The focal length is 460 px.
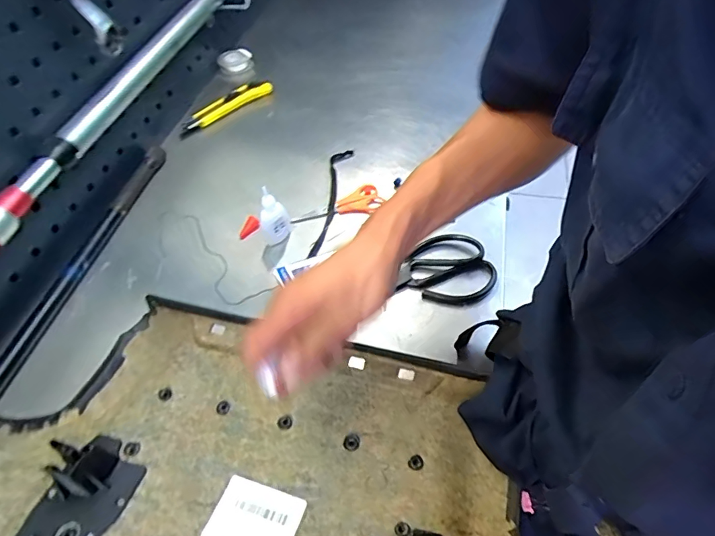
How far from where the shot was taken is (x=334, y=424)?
16.53 inches

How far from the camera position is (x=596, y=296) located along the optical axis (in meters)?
0.252

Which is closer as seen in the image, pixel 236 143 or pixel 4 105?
pixel 4 105

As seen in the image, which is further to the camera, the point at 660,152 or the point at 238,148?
the point at 238,148

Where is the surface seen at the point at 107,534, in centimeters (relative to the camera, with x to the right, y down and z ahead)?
(-19.2, 20.7, 37.9)

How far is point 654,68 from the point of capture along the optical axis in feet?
0.631

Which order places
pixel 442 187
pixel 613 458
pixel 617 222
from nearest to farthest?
pixel 617 222 → pixel 613 458 → pixel 442 187

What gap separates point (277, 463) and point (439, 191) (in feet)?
0.885

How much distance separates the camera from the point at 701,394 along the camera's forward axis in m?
0.172

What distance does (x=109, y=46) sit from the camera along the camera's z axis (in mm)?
562

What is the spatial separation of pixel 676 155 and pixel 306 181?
571 mm

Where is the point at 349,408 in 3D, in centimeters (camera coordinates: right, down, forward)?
(-0.7, 12.8, 42.4)

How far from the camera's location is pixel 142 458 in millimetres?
418

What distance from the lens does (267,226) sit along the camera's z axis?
581 millimetres

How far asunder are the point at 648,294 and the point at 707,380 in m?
0.057

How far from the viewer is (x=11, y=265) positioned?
53.2 centimetres

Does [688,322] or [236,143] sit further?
[236,143]

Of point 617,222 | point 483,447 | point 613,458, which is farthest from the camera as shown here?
point 483,447

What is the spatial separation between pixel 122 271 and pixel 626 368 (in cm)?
55.8

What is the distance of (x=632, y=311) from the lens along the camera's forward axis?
9.13 inches

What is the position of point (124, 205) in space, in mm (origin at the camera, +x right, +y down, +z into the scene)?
(-302, -81, 639)

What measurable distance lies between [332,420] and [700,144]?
13.82 inches

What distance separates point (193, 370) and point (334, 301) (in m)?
0.212
